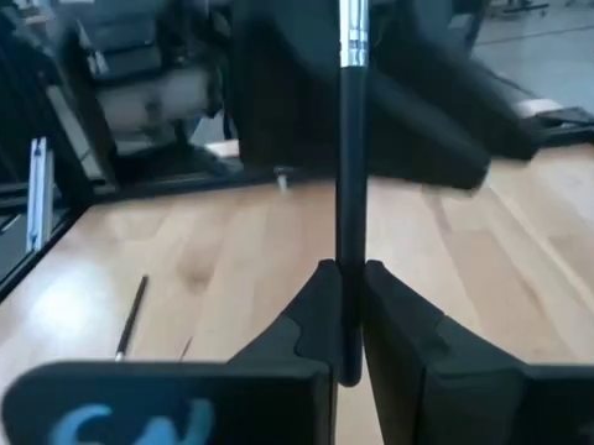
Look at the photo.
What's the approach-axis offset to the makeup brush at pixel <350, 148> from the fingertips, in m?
0.009
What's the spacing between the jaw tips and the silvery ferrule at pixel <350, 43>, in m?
0.064
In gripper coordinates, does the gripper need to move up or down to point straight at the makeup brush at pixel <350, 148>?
up
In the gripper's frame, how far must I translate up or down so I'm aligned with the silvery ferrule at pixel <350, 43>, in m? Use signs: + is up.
0.062
